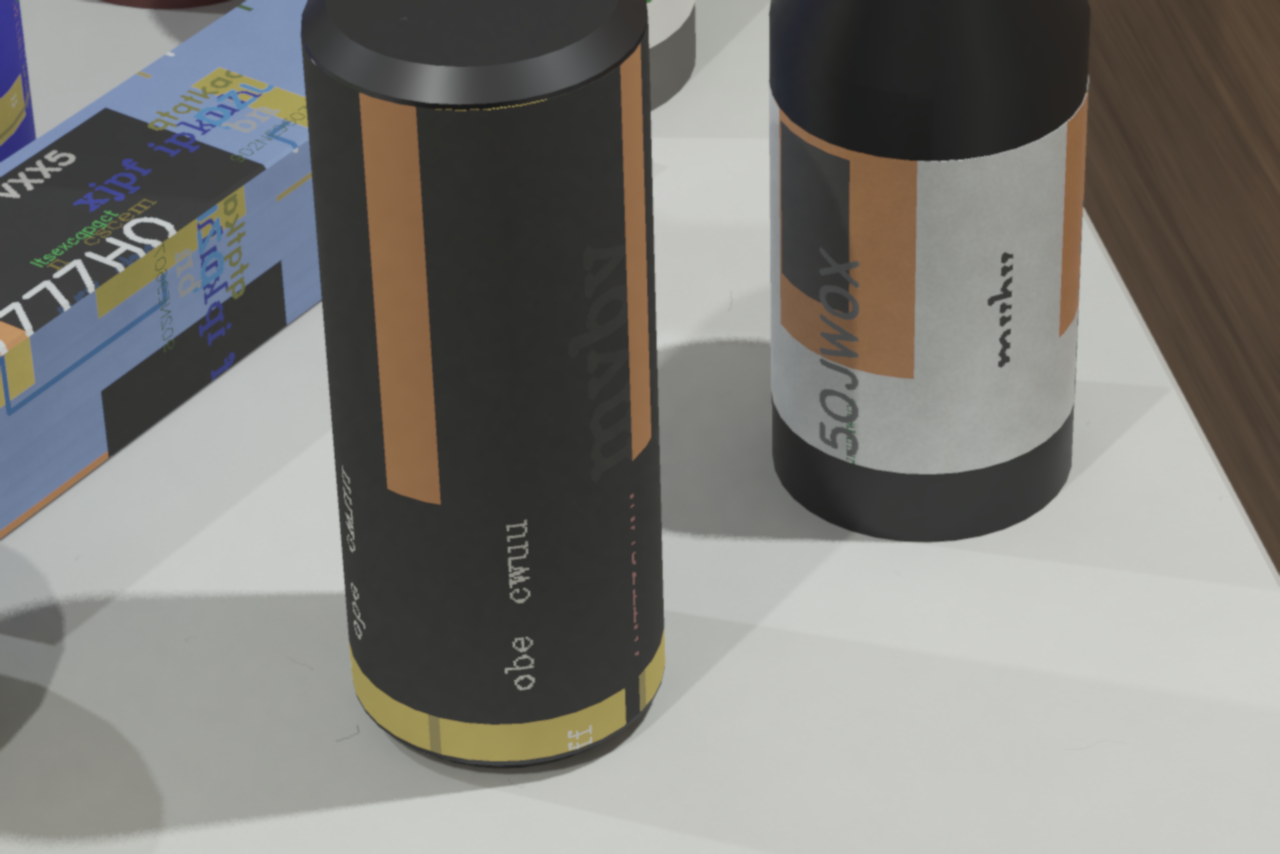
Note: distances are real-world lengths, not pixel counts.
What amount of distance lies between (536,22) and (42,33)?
0.967 ft

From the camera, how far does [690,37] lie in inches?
34.98

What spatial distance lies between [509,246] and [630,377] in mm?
39

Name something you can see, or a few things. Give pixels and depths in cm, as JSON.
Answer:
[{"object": "can", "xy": [491, 365], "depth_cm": 65.9}]

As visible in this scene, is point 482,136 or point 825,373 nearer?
point 482,136

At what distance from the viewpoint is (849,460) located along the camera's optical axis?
753mm

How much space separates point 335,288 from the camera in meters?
0.67

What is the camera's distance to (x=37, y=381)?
75.9cm

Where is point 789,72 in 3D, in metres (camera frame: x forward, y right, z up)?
(0.720, 0.025, 0.060)

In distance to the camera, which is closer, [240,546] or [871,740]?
[871,740]

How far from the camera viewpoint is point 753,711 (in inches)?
28.36

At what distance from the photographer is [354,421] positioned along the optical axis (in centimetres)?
67.8

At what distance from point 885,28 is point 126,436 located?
0.17 m

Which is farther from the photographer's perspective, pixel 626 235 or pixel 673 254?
pixel 673 254

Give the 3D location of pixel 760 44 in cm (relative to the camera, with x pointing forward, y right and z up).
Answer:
(90.4, 2.5, 8.1)

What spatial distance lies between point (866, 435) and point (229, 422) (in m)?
0.12

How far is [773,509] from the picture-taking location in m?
0.77

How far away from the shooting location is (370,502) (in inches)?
26.94
